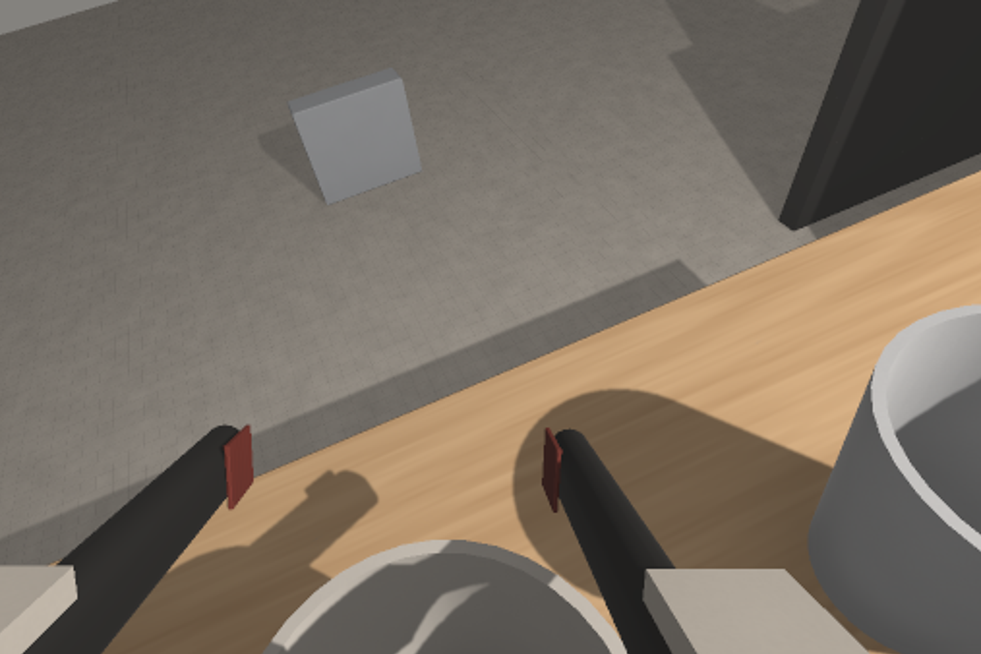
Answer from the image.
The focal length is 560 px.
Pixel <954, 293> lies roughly 26.5 centimeters from the fingertips.
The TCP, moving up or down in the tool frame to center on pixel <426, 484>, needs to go 4.5 centimeters down.
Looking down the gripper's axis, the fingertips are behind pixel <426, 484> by 7.6 centimeters.
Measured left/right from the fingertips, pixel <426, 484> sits 0.5 centimeters right.
